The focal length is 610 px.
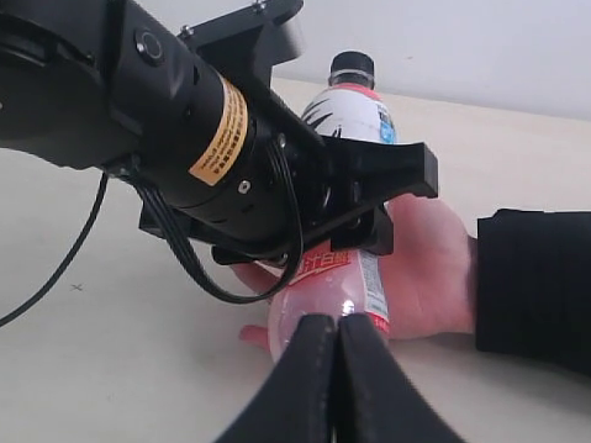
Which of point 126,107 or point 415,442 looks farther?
point 126,107

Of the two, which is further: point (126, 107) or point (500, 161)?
point (500, 161)

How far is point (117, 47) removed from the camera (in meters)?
0.181

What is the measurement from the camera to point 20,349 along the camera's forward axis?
0.409 meters

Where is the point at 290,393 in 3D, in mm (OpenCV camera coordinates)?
(-1, 24, 88)

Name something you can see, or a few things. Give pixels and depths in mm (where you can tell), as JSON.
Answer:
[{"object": "pink-and-white bottle", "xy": [332, 277], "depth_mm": 279}, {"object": "black cap", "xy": [352, 67]}]

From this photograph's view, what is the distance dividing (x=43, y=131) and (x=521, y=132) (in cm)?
53.9

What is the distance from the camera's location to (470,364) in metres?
0.390

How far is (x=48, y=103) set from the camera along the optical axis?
173 millimetres

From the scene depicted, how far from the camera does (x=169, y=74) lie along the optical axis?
197 mm

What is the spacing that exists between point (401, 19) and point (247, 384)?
433 mm

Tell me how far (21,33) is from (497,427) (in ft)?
1.047

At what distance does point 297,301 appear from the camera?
27.9 centimetres

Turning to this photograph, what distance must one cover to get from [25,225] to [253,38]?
34.0 centimetres

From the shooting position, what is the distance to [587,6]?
0.571m

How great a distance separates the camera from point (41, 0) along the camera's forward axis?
0.521ft

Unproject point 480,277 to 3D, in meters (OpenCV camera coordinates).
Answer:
(0.105, 0.032, 0.344)

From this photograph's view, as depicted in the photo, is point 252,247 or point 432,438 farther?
point 252,247
